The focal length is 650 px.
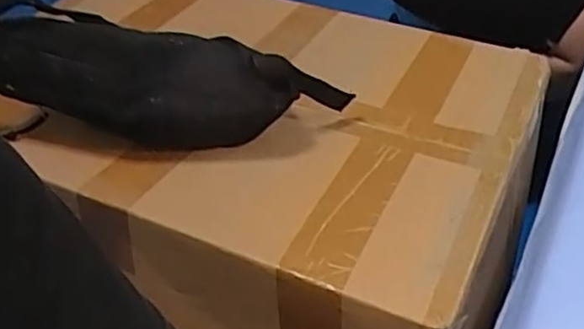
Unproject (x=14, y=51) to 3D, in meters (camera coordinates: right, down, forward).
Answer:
(-0.247, -0.101, 0.581)

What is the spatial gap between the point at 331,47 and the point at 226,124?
266mm

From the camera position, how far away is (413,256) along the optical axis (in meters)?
0.508

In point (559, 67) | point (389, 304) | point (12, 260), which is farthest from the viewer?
point (559, 67)

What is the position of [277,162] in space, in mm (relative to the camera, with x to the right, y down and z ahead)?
(-13, -2, 599)

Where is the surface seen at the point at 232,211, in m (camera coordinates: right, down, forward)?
(-0.050, 0.039, 0.553)

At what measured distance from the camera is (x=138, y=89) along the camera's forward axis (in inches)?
22.66

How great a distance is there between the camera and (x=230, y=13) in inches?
35.00

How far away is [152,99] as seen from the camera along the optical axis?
1.882ft

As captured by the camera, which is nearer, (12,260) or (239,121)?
(12,260)

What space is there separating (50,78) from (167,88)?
0.108 metres

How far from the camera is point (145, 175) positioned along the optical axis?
0.589 metres

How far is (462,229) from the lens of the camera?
527mm

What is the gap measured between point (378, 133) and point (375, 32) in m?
0.192

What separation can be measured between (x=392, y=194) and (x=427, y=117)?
0.130 metres

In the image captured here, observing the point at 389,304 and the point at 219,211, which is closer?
the point at 389,304

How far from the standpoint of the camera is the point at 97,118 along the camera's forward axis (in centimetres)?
60.6

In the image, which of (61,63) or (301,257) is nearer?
(301,257)

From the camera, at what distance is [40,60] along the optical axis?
0.579m

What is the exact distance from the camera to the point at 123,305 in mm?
297

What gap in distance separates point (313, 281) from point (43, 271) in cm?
26.0

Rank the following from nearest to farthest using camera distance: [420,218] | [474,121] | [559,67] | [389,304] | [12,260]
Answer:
[12,260] → [389,304] → [420,218] → [474,121] → [559,67]

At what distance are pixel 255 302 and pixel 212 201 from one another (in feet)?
0.305
